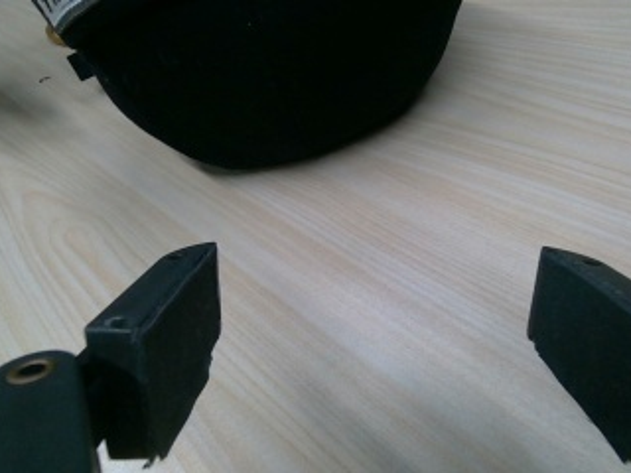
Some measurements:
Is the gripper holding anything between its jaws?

No, nothing.

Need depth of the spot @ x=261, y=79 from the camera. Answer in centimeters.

By my estimate, the spot @ x=261, y=79 is 17.1 cm from the camera.

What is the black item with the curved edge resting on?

It is resting on a light wood-grain surface.

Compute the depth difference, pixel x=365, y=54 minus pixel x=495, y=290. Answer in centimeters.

Relative to the camera, pixel x=365, y=54 is deeper than pixel x=495, y=290 by 3.4 cm.

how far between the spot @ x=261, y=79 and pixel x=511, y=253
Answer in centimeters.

The Euclidean distance from the spot @ x=261, y=79 to pixel x=511, y=253 measures 11.6 cm.

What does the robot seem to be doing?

It seems to be reaching toward a black item with its gripper open.

